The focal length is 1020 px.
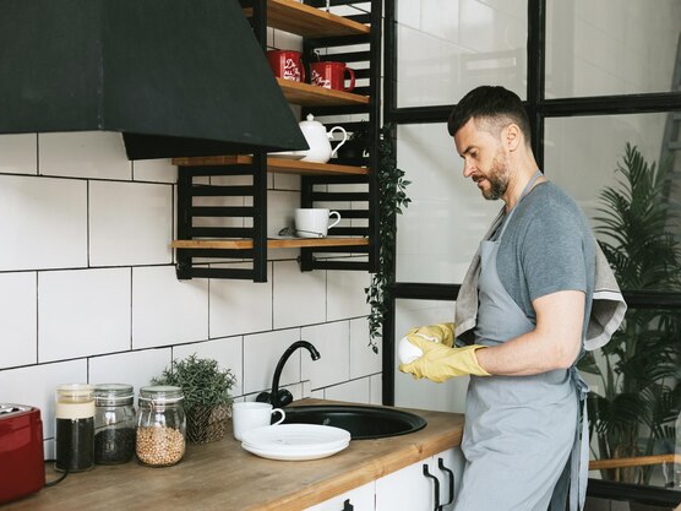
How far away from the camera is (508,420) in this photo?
8.51 feet

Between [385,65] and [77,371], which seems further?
[385,65]

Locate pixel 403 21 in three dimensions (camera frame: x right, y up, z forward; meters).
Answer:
(0.22, 0.81, 3.54)

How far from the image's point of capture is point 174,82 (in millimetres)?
1976

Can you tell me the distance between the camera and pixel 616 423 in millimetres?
3134

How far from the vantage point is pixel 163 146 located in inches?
101

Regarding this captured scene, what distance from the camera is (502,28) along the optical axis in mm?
3317

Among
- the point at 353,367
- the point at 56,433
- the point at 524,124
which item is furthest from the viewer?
the point at 353,367

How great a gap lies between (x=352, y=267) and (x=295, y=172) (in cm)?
40

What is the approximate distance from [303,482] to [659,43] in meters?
1.74

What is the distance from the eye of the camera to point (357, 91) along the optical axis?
3.23 metres

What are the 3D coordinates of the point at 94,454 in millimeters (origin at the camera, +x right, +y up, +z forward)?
(-562, -454, 2338)

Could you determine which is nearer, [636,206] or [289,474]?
[289,474]

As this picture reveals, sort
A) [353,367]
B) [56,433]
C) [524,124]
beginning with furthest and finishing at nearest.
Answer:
[353,367] → [524,124] → [56,433]

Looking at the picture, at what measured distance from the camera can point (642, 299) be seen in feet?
10.0

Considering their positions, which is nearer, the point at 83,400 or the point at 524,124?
the point at 83,400

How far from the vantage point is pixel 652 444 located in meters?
3.07

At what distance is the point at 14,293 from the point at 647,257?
1.83 metres

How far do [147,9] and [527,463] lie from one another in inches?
56.4

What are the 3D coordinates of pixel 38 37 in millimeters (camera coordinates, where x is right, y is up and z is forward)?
(-553, 399, 1870)

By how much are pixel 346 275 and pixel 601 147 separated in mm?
977

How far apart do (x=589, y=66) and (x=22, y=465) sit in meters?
2.06

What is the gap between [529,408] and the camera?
2.58 m
